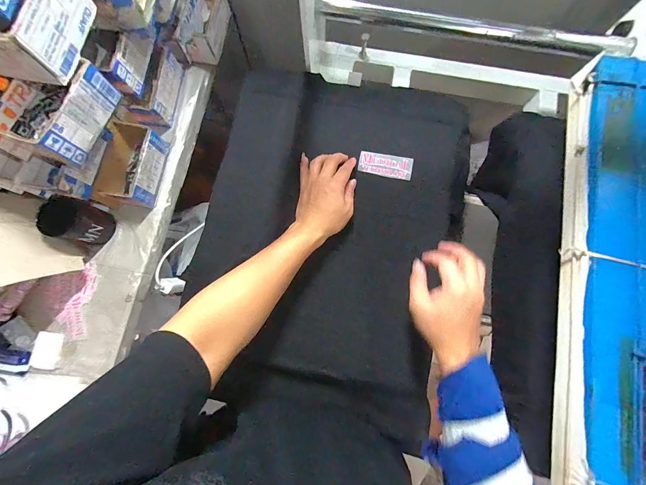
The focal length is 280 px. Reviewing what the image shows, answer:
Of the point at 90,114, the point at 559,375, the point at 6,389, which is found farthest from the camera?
the point at 6,389

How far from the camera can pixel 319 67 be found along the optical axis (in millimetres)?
646

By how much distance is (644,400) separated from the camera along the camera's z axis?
31.0 centimetres

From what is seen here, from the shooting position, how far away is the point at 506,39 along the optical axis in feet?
1.96

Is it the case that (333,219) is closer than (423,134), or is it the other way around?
(333,219)

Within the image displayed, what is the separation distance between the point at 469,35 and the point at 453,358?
0.69 m

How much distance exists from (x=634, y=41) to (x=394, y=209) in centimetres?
49.8

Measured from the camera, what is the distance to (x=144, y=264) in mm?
611

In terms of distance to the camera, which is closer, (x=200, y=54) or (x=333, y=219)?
(x=333, y=219)

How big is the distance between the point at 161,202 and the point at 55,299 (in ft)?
0.98

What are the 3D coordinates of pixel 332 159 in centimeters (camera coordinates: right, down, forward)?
(1.5, -13.6, 45.2)

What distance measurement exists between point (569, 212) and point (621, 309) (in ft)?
0.45

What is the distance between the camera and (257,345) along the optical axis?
415 millimetres

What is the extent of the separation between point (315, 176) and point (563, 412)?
0.46 metres

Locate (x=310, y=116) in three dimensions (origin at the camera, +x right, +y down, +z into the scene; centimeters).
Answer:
(-2.4, -23.6, 51.6)

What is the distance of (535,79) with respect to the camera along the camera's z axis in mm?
638

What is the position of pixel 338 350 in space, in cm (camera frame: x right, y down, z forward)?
(2.5, 17.4, 44.7)

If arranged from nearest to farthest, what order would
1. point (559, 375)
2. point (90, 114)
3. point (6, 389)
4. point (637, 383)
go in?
point (637, 383), point (559, 375), point (90, 114), point (6, 389)

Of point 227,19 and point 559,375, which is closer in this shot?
point 559,375

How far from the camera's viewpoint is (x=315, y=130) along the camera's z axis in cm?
51.0

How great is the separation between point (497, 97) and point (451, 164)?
0.37 meters

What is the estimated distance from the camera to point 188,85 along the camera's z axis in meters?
0.68

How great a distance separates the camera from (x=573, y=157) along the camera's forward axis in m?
0.40
